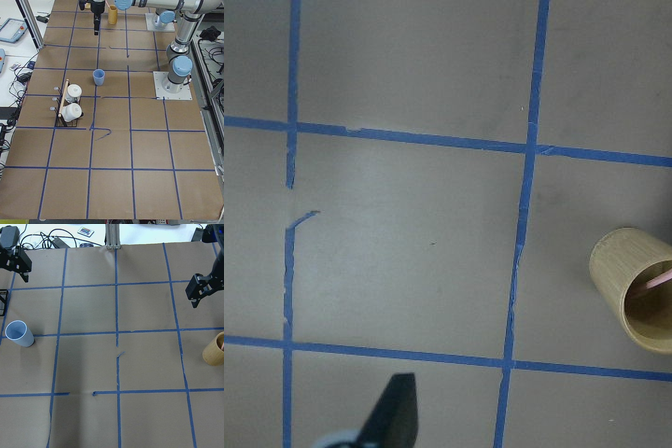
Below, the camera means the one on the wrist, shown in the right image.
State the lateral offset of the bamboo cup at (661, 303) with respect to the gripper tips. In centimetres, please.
From here, 13.4 cm to the right.
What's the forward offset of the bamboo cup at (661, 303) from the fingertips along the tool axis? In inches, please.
Roughly 10.6 in ahead of the tips.
